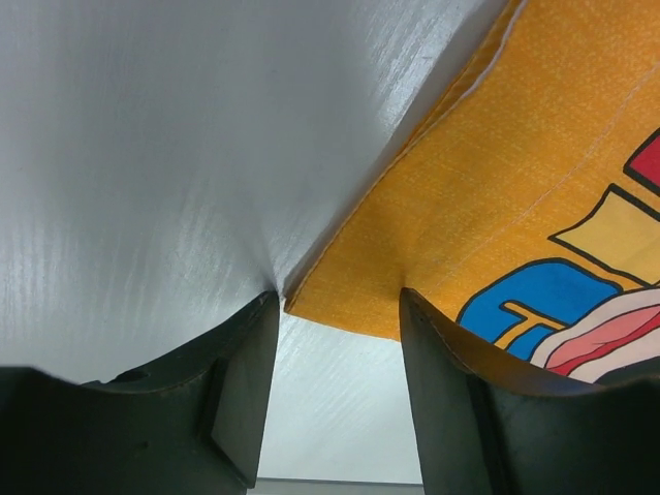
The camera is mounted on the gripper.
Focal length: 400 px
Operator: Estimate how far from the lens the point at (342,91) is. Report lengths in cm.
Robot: 9.9 centimetres
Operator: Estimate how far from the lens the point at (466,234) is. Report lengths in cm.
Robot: 13.6 centimetres
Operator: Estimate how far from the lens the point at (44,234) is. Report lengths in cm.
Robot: 11.8 centimetres
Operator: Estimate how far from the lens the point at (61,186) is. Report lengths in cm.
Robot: 10.8 centimetres
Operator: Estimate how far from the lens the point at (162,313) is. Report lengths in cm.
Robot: 14.6 centimetres
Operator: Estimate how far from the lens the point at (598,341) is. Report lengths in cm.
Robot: 19.3 centimetres
